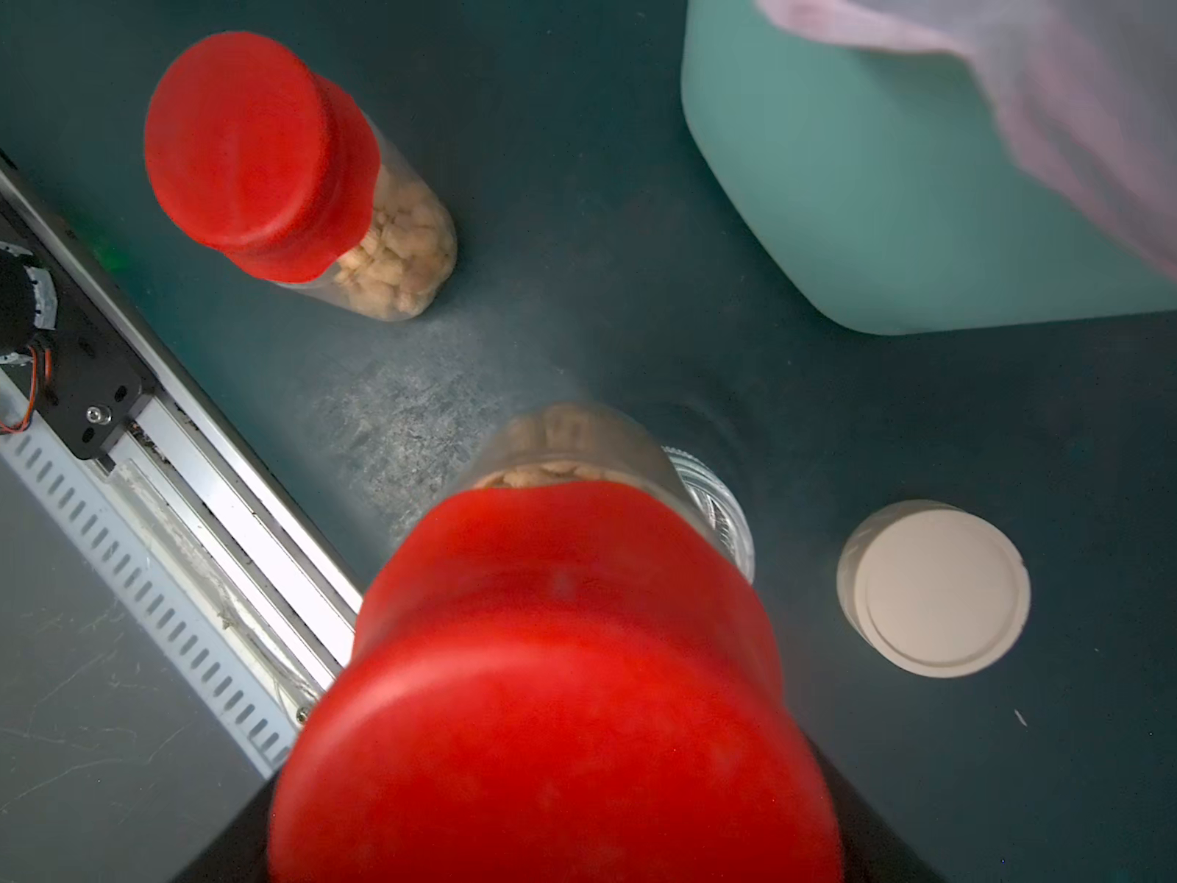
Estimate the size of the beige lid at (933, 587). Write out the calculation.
True span ~ 7.7 cm
Edge pixels: (902, 666), (964, 512)
Apparent span = sqrt((964 - 902)**2 + (666 - 512)**2) = 166 px
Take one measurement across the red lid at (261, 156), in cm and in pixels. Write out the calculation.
True span ~ 6.3 cm
Edge pixels: (198, 241), (321, 78)
Apparent span = sqrt((321 - 198)**2 + (241 - 78)**2) = 204 px
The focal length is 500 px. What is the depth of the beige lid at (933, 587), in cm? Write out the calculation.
Depth = focal length * true span / apparent span = 500 * 7.7 / 166 = 23.2 cm
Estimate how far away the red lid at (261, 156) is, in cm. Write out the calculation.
Depth = focal length * true span / apparent span = 500 * 6.3 / 204 = 15.4 cm
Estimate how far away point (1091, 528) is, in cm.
24.8
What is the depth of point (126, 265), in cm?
31.5
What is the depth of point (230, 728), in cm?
31.6
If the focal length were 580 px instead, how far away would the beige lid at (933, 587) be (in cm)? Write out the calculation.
Depth = focal length * true span / apparent span = 580 * 7.7 / 166 = 26.9 cm
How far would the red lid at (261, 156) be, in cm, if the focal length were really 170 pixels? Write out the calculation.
Depth = focal length * true span / apparent span = 170 * 6.3 / 204 = 5.2 cm
